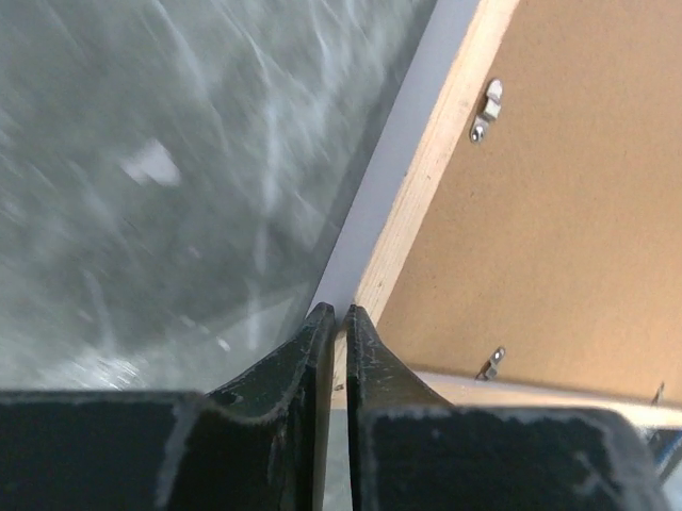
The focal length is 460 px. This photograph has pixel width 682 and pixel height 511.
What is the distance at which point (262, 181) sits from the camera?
14.1 cm

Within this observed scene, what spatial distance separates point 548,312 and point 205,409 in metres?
0.23

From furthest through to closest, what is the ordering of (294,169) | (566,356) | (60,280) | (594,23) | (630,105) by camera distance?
(566,356), (630,105), (594,23), (294,169), (60,280)

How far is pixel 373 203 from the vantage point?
0.502 ft

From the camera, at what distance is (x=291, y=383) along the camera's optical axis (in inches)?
3.34

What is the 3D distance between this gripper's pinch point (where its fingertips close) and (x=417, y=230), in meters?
0.04

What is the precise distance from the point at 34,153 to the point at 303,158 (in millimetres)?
70

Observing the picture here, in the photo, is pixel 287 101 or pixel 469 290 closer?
pixel 287 101

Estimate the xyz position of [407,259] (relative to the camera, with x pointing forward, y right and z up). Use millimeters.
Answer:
(166, 24, -1)

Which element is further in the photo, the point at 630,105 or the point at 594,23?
the point at 630,105

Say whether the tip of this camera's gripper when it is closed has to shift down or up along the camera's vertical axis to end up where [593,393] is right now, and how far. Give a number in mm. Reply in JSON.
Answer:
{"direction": "down", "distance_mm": 70}

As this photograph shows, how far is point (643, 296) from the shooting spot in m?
0.28

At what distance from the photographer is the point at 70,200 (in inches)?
4.62

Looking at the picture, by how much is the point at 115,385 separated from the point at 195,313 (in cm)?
3.1

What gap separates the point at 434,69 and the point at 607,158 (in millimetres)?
116

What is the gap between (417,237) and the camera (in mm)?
165

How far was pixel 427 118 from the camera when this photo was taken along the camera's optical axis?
0.14m

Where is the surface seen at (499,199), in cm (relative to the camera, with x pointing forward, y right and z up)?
(18.1, 6.3, 2.2)

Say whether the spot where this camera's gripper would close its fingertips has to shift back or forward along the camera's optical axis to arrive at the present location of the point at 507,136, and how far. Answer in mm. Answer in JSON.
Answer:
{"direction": "forward", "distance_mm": 24}

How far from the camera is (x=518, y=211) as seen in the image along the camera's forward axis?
0.621 ft

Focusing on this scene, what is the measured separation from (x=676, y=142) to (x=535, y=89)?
12.6cm

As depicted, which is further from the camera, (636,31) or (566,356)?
(566,356)

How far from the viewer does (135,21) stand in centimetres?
11.2

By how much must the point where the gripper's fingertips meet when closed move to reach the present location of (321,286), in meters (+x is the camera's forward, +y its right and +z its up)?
(0.013, -0.007, 0.007)

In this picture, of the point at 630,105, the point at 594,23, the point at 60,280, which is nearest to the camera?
the point at 60,280

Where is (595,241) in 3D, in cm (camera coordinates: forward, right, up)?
(22.9, 13.0, 0.7)

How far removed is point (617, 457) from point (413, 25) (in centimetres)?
14.8
